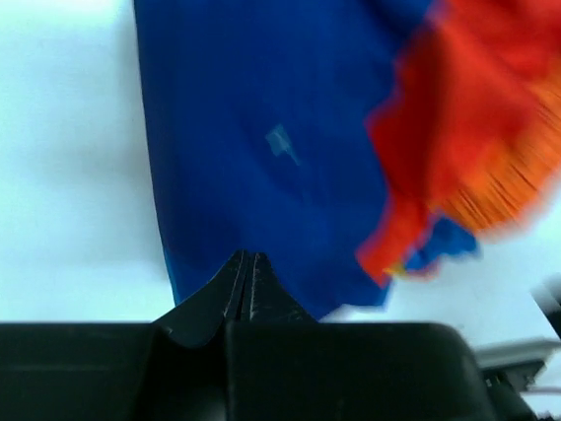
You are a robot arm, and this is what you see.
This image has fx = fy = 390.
Query: What's the depth of pixel (545, 323) in this frame, in centimeters?
Result: 51.1 centimeters.
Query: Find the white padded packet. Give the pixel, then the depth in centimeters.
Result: White padded packet not found.
Query: Taking depth into account, what's the distance between pixel (232, 300) and the blue cloth seen at (271, 144), in centimeters?
Result: 15.7 centimeters.
Query: does pixel (24, 0) exceed 9 centimeters in distance from the camera
Result: Yes.
